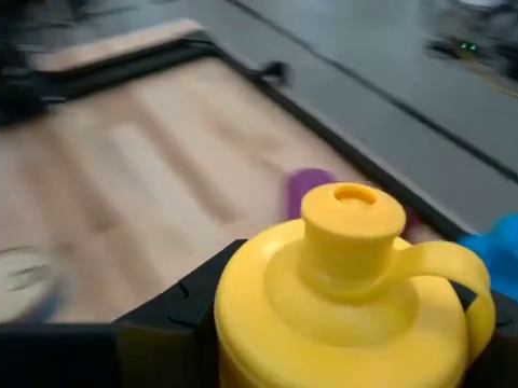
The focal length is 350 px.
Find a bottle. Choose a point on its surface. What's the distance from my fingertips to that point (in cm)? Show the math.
Where the fingertips would meet: at (318, 255), depth ≈ 10.9 cm
Bottle: at (340, 316), depth ≈ 5.5 cm
Ahead = object depth − fingertip depth = 5.5 − 10.9 = -5.4 cm
Right of the fingertips ≈ -0.2 cm
Down from the fingertips ≈ 0.0 cm
Total distance = √(ahead² + right² + down²) = √((-5.4)² + (-0.2)² + 0.0²) = 5.4 cm
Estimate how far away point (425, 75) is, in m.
2.441
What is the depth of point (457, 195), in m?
1.740
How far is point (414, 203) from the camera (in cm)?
49.3
